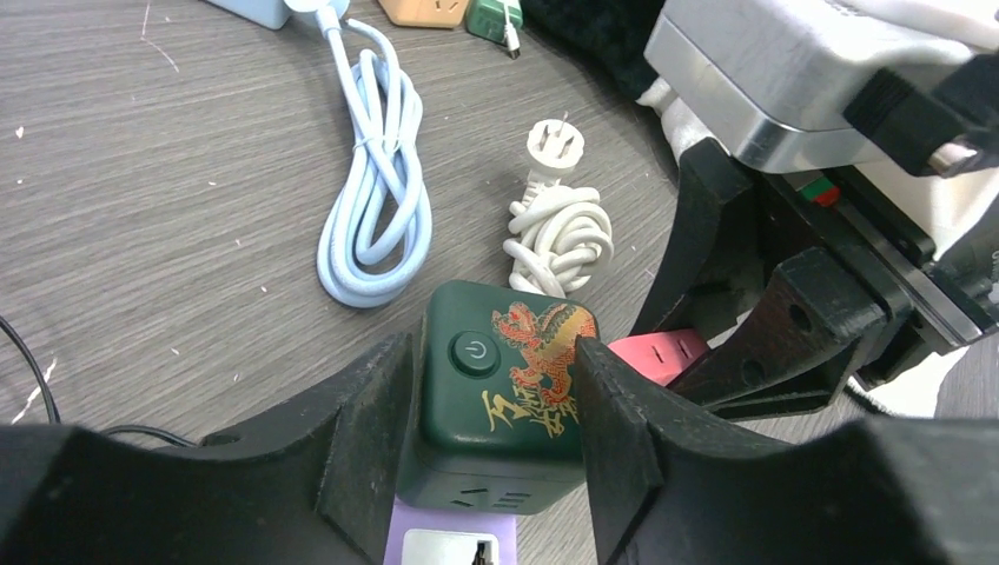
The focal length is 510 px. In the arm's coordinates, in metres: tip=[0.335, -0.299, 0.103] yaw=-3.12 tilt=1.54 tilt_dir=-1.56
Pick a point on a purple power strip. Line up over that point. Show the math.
Purple power strip: pixel (410, 518)
Where the gripper would land: (490, 346)
Error right in the image ~ -0.005 m
Error up in the image ~ -0.035 m
Image right, in the arm's axes = (cos(yaw), sin(yaw)) = (cos(-3.12), sin(-3.12)) = (-1.000, -0.022)
Image up, in the arm's axes = (-sin(yaw), cos(yaw)) = (0.022, -1.000)
Move = error right * image right + error up * image up = -0.005 * (-1.000, -0.022) + (-0.035) * (0.022, -1.000) = (0.004, 0.035) m
Target = tip + move = (0.335, -0.299) + (0.004, 0.035) = (0.339, -0.264) m
Distance to move = sqrt(0.004**2 + 0.035**2) = 0.035 m
Lined up to begin with (within 0.02 m)? 0.035 >= 0.02, so no
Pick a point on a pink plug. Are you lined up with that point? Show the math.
Pink plug: pixel (660, 353)
Where the gripper would land: (490, 346)
Error right in the image ~ 0.063 m
Error up in the image ~ 0.012 m
Image right, in the arm's axes = (cos(yaw), sin(yaw)) = (cos(-3.12), sin(-3.12)) = (-1.000, -0.022)
Image up, in the arm's axes = (-sin(yaw), cos(yaw)) = (0.022, -1.000)
Move = error right * image right + error up * image up = 0.063 * (-1.000, -0.022) + 0.012 * (0.022, -1.000) = (-0.063, -0.013) m
Target = tip + move = (0.335, -0.299) + (-0.063, -0.013) = (0.272, -0.312) m
Distance to move = sqrt((-0.063)**2 + (-0.013)**2) = 0.064 m
Lined up (within 0.02 m)? 0.064 >= 0.02, so no
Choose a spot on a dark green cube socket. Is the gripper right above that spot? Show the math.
Dark green cube socket: pixel (494, 450)
Where the gripper would land: (490, 346)
Error right in the image ~ 0.001 m
Error up in the image ~ -0.030 m
Image right, in the arm's axes = (cos(yaw), sin(yaw)) = (cos(-3.12), sin(-3.12)) = (-1.000, -0.022)
Image up, in the arm's axes = (-sin(yaw), cos(yaw)) = (0.022, -1.000)
Move = error right * image right + error up * image up = 0.001 * (-1.000, -0.022) + (-0.030) * (0.022, -1.000) = (-0.002, 0.030) m
Target = tip + move = (0.335, -0.299) + (-0.002, 0.030) = (0.333, -0.269) m
Distance to move = sqrt((-0.002)**2 + 0.030**2) = 0.030 m
Lined up (within 0.02 m)? 0.030 >= 0.02, so no
